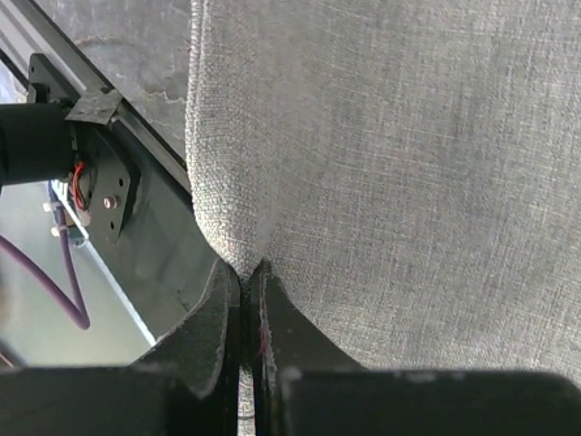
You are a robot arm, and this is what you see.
In this image, the depth of pixel (25, 351) is roughly 25.3 inches.
The distance from the camera to the cloth seen at (441, 122) is 6.4 inches.
The z-distance from the camera to pixel (443, 357) is 6.8 inches.
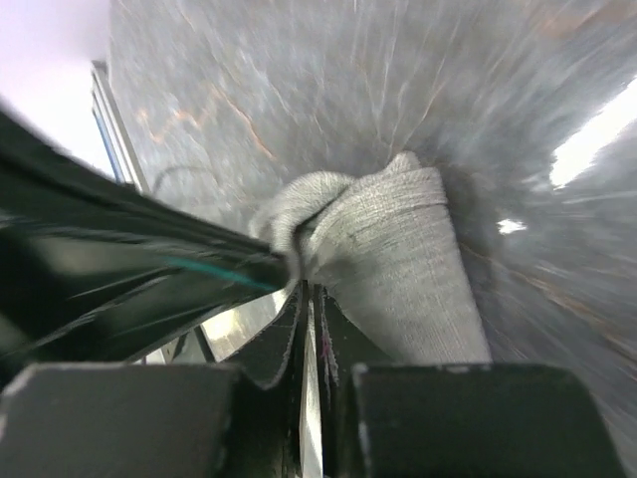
In this image, the depth of pixel (355, 348) is roughly 3.4 inches.
The distance from the camera to pixel (281, 290) is 5.8 inches.
The z-distance from the camera to the napkin seen at (398, 269) is 4.7 inches.
